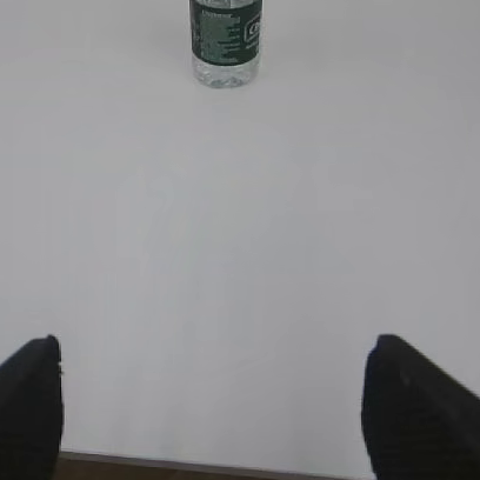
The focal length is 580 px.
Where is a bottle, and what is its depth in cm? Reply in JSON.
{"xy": [225, 31], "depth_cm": 46.2}
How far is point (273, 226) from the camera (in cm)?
42.4
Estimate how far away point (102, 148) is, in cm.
47.1
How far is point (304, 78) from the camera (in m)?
0.522
